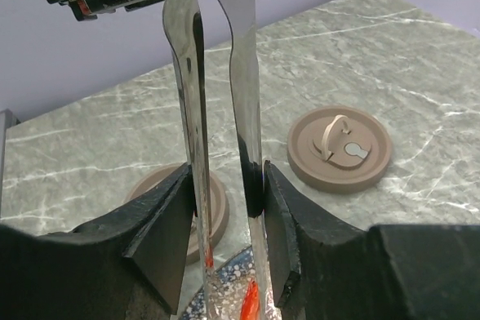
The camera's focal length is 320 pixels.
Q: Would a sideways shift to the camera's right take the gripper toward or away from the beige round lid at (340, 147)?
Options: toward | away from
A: toward
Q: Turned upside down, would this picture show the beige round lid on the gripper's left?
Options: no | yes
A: yes
